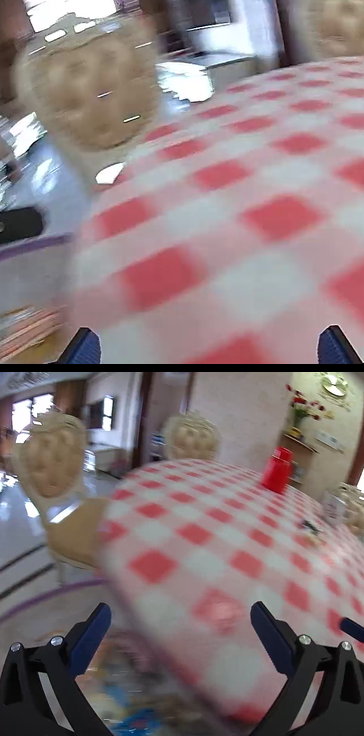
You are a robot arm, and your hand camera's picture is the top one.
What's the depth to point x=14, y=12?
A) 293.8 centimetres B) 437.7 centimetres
B) 437.7 centimetres

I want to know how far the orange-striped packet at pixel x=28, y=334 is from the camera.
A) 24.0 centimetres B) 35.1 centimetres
B) 35.1 centimetres

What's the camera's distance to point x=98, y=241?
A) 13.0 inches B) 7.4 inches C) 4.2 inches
A) 13.0 inches

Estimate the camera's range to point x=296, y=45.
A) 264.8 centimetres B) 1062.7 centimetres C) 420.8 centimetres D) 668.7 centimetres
A) 264.8 centimetres

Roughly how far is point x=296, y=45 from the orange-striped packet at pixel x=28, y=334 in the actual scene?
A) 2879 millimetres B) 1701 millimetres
A) 2879 millimetres

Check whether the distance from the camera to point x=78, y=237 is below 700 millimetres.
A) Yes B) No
A) Yes

